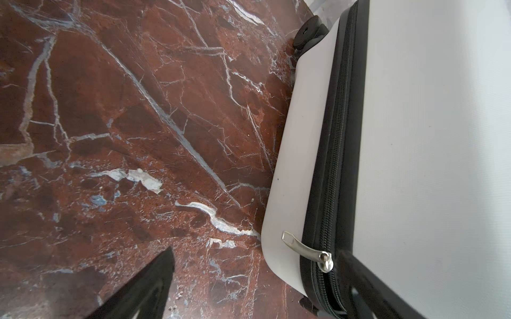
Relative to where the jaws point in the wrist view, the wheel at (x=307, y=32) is 13.4 centimetres up.
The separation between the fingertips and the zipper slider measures 6.6 centimetres.
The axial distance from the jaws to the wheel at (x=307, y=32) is 32.6 centimetres.
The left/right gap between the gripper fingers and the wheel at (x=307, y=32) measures 10.1 centimetres to the right.
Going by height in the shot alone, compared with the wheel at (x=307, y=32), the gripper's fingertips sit lower.
